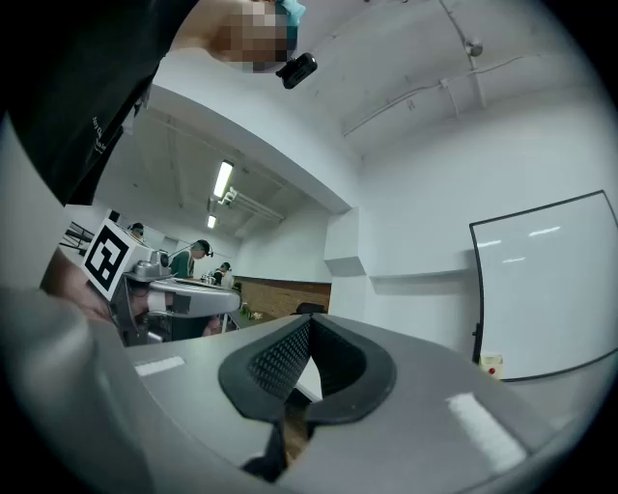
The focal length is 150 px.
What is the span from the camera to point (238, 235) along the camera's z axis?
526.7cm

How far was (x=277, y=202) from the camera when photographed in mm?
3023

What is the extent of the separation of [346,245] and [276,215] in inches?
83.25

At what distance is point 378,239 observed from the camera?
4.132 feet

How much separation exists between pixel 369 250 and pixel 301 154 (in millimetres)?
1000

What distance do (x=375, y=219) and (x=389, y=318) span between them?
0.911 m

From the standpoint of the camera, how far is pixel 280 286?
2540 mm

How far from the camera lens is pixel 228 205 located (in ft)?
9.647

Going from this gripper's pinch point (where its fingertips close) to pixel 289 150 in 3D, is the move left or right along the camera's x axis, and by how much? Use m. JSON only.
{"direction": "left", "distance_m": 0.162}

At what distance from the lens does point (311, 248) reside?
201.2cm

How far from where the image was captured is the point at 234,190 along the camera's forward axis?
95.53 inches

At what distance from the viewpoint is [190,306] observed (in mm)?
116

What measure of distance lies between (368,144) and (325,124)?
0.591 meters

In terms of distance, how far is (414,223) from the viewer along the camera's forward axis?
103.9 cm

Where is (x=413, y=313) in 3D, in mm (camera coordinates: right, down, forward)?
(785, 530, 935)

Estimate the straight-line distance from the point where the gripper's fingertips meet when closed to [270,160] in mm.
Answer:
1188

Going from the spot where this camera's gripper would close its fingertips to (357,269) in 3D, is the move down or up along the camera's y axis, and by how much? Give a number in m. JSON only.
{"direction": "down", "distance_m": 0.168}

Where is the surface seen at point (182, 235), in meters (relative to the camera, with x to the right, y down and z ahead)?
(-4.462, -0.293, 4.131)

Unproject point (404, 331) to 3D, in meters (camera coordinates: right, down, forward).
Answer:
(0.722, 0.682, 0.937)

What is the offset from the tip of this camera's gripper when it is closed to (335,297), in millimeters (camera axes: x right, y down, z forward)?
(238, 463, 1255)

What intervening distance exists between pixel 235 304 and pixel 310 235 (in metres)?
1.976

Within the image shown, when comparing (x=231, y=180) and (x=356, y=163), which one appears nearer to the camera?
(x=356, y=163)

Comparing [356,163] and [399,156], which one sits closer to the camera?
[399,156]

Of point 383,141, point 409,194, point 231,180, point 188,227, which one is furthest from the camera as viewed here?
point 188,227

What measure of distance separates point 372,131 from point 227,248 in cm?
553.6

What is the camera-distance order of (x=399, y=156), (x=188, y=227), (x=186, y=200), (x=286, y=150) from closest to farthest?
(x=286, y=150)
(x=399, y=156)
(x=186, y=200)
(x=188, y=227)

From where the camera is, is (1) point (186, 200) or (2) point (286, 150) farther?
(1) point (186, 200)
